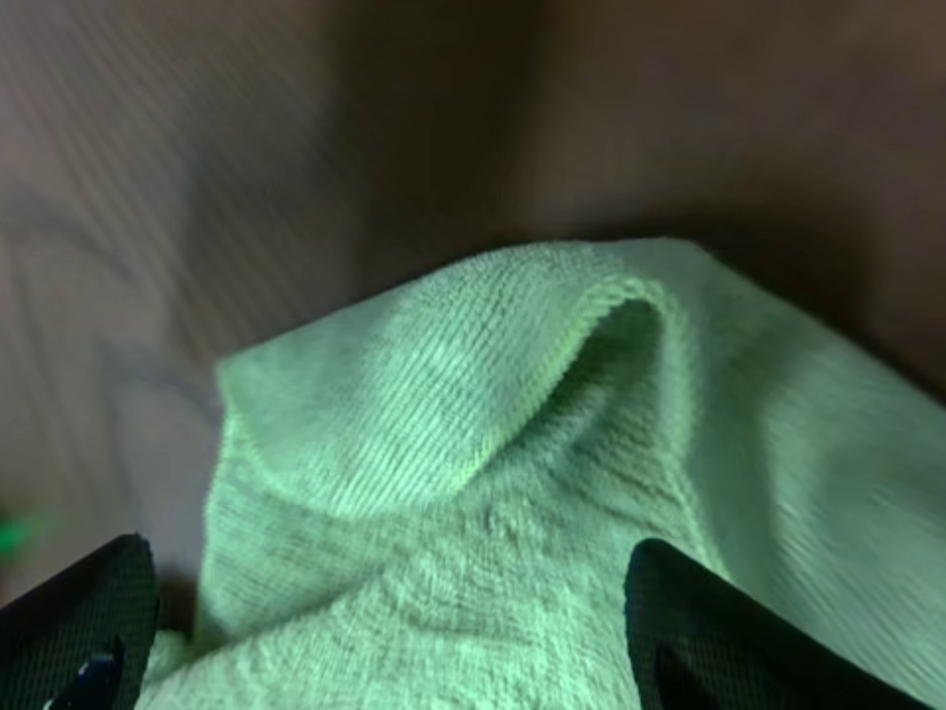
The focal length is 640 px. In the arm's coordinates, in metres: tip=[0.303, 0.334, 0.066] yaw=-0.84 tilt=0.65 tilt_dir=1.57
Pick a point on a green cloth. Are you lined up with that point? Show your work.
Green cloth: at (576, 401)
Going straight down, the gripper lands at: (525, 493)
Gap right in the image: about 0.014 m
Gap up in the image: about 0.023 m
Image right, in the arm's axes = (cos(yaw), sin(yaw)) = (cos(-0.84), sin(-0.84)) = (0.667, -0.745)
Image up, in the arm's axes = (-sin(yaw), cos(yaw)) = (0.745, 0.667)
Move = gap right * image right + gap up * image up = 0.014 * (0.667, -0.745) + 0.023 * (0.745, 0.667) = (0.026, 0.005) m
New position = tip + move = (0.303, 0.334) + (0.026, 0.005) = (0.329, 0.339) m
Distance to move = sqrt(0.026^2 + 0.005^2) = 0.026 m
Lined up (within 0.02 m)? 0.026 >= 0.02, so no
